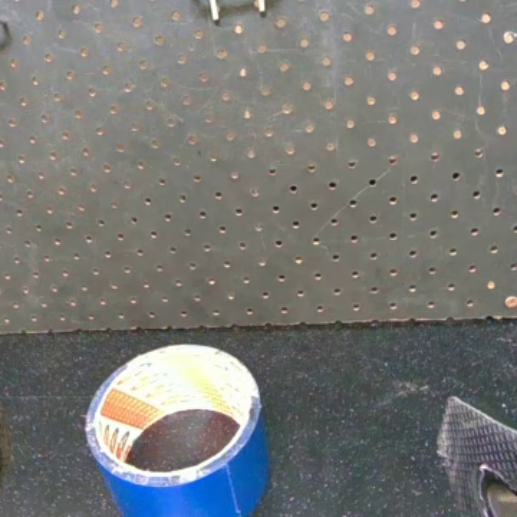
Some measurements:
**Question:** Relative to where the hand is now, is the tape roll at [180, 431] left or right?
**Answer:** left

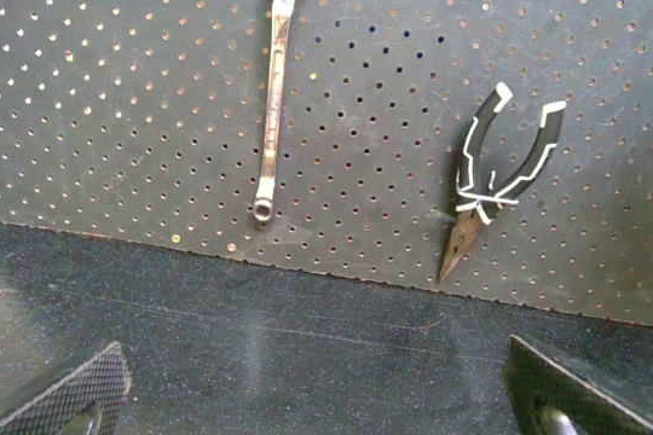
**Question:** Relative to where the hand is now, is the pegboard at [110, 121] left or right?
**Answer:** left

